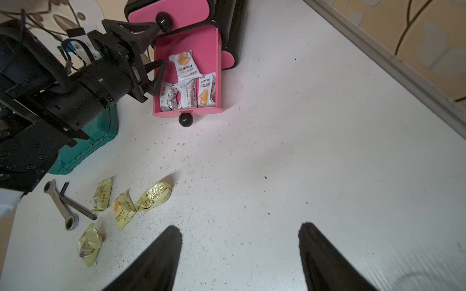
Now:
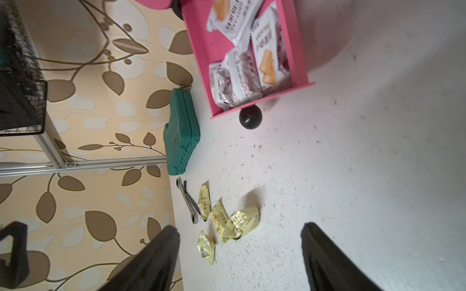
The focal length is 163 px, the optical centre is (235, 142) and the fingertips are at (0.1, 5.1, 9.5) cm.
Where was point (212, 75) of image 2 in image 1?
[163, 88]
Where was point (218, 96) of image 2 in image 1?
[165, 101]
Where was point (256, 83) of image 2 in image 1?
[195, 102]
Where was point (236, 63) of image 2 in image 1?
[187, 88]
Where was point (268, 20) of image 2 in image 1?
[210, 77]
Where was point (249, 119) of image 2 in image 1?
[186, 119]
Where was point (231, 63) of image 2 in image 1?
[183, 87]
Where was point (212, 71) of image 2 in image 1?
[164, 86]
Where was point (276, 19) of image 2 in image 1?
[213, 79]
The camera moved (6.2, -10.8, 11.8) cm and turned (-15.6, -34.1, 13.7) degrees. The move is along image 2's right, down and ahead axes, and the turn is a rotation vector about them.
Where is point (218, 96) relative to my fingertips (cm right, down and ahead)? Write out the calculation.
In image 1: (165, 101)
Lens distortion: small
Without the rotation = (165, 101) rotated by (15.6, 34.1, -13.7) degrees = (251, 61)
Parallax in y = 61 − 96 = -35 px
Pixels from centre = 61 − 142 = -81 px
Depth = (focal length × move down − pixels from centre × move ahead) ÷ parallax = (163 × (-10.8) − (-81) × 11.8) ÷ (-35) = (-1760.4 − (-955.8)) ÷ (-35) = -804.6 ÷ (-35) = 23.0 cm
Right of the camera ≈ -2.4 cm
Down from the camera ≈ -6.1 cm
From the fingertips = (right, down, depth) − fingertips = (-2.4, -6.1, 23.0) − (0.1, 5.1, 9.5) = (-2.5, -11.2, 13.5) cm
Would the fingertips close on that exact spot? no
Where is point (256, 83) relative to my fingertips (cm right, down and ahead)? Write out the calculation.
In image 1: (195, 102)
Lens distortion: small
Without the rotation = (195, 102) rotated by (15.6, 34.1, -13.7) degrees = (280, 48)
Parallax in y = 48 − 83 = -35 px
Pixels from centre = 48 − 142 = -94 px
Depth = (focal length × move down − pixels from centre × move ahead) ÷ parallax = (163 × (-10.8) − (-94) × 11.8) ÷ (-35) = (-1760.4 − (-1109.2)) ÷ (-35) = -651.2 ÷ (-35) = 18.6 cm
Right of the camera ≈ 2.4 cm
Down from the camera ≈ -6.3 cm
From the fingertips = (right, down, depth) − fingertips = (2.4, -6.3, 18.6) − (0.1, 5.1, 9.5) = (2.3, -11.4, 9.1) cm
Would the fingertips close on that exact spot? no
